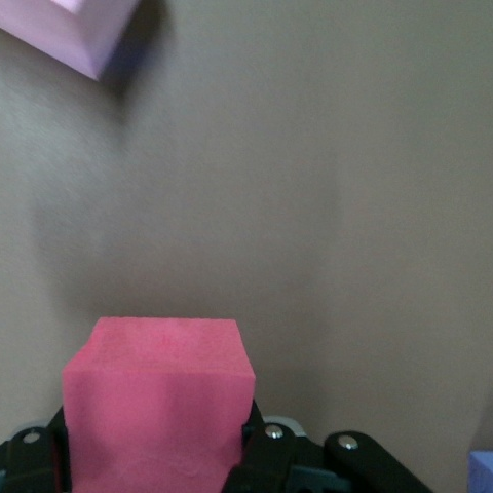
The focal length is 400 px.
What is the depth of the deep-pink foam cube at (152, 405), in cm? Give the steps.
True span ≈ 5.5 cm
Edge pixels: (64, 405), (251, 405)
Apparent span = 251 − 64 = 187 px
Depth = focal length × true span / apparent span = 400 × 5.5 / 187 = 11.8 cm
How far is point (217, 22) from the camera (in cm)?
18.9
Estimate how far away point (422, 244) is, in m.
0.210
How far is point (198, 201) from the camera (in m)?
0.193
